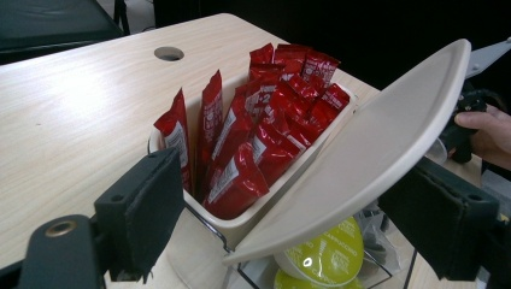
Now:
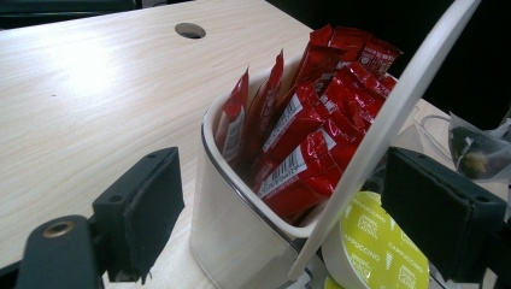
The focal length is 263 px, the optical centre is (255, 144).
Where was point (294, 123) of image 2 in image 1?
[230, 133]
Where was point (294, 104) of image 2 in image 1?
[230, 116]
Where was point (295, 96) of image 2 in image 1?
[231, 109]
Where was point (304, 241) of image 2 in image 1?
[230, 232]
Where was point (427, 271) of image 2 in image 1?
[362, 254]
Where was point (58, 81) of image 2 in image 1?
[43, 110]
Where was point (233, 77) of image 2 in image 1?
hidden
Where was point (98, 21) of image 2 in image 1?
[81, 52]
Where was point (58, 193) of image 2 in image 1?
[42, 214]
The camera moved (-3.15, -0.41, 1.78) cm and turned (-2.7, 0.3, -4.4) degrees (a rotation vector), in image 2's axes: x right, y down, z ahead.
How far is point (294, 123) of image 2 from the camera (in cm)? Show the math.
Match in image 1: (230, 133)
Lens distortion: small
Without the rotation = (230, 133) rotated by (2.7, -0.3, 4.4) degrees = (230, 119)
Parallax in x = 230 - 294 = -64 px
Pixels from centre = 230 - 255 = -25 px
Depth = (focal length * move right - pixels from centre * move ahead) / parallax = (263 * (-3.15) - (-25) * 1.78) / (-64) = (-828.45 - (-44.5)) / (-64) = -783.95 / (-64) = 12.2 cm
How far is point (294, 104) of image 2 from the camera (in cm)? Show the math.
Match in image 1: (230, 116)
Lens distortion: small
Without the rotation = (230, 116) rotated by (2.7, -0.3, 4.4) degrees = (231, 101)
Parallax in x = 231 - 294 = -63 px
Pixels from centre = 231 - 255 = -24 px
Depth = (focal length * move right - pixels from centre * move ahead) / parallax = (263 * (-3.15) - (-24) * 1.78) / (-63) = (-828.45 - (-42.72)) / (-63) = -785.73 / (-63) = 12.5 cm
